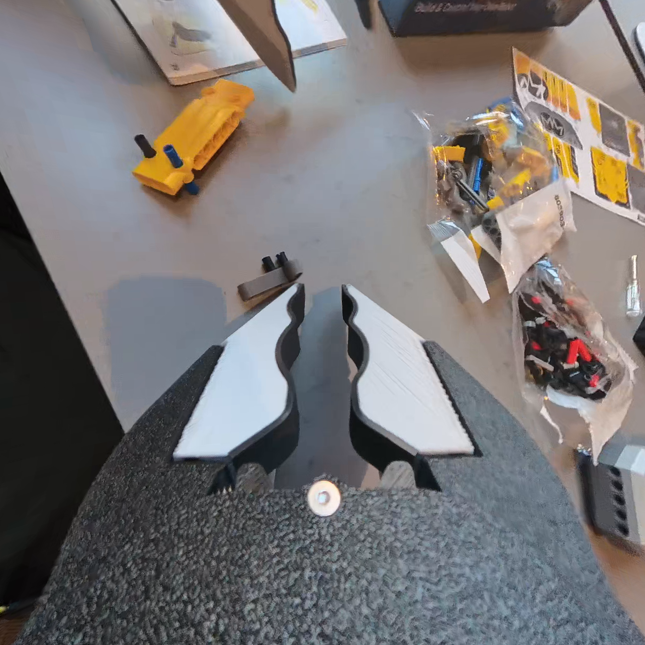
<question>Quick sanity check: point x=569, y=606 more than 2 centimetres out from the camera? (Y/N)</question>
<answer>Y</answer>
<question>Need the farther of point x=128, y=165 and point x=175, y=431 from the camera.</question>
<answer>point x=128, y=165</answer>
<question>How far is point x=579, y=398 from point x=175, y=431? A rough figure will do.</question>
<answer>25 centimetres</answer>
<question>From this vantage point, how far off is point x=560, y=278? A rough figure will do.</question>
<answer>19 centimetres</answer>
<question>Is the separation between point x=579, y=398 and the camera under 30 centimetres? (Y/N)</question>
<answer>Y</answer>
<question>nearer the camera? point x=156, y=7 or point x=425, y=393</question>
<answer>point x=425, y=393</answer>
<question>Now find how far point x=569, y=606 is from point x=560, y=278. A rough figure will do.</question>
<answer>21 centimetres</answer>
